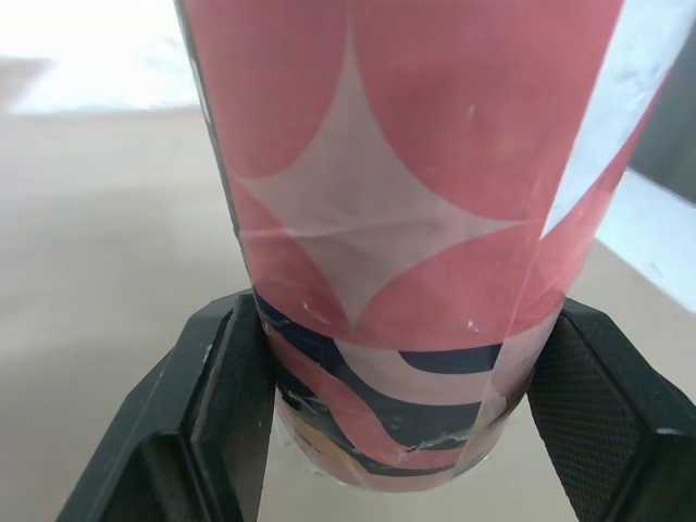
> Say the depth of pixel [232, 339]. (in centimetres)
The camera is 6.9 cm from pixel [232, 339].
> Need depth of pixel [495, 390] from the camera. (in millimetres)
Maybe 70 mm.
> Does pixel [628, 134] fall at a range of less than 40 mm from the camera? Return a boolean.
False
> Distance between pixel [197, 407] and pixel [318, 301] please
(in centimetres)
That's roughly 2.2 cm.
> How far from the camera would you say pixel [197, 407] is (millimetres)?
That's 59 mm.
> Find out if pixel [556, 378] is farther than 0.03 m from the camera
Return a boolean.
True
